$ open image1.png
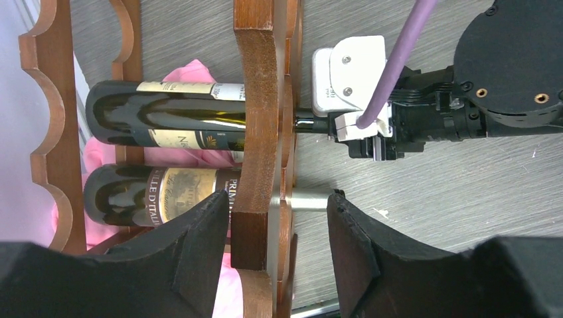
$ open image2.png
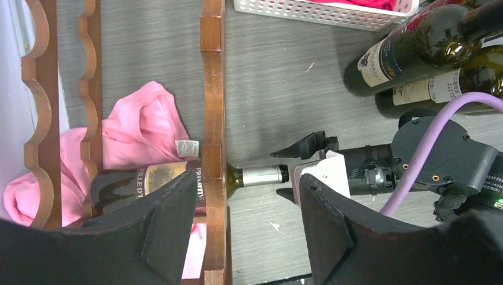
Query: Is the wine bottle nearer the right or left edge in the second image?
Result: left
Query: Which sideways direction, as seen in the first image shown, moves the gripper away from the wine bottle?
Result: right
